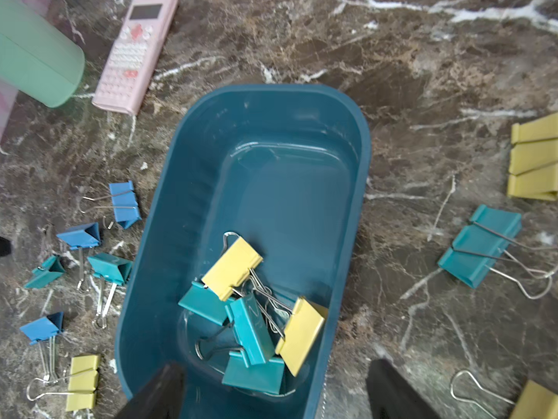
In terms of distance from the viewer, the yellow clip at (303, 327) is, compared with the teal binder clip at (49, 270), closer.
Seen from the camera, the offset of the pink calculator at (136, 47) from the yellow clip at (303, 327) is 20.6 cm left, 29.8 cm up and 14.5 cm forward.
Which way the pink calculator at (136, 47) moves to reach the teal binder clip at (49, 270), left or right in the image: left.
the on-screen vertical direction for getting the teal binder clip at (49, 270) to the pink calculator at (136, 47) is up
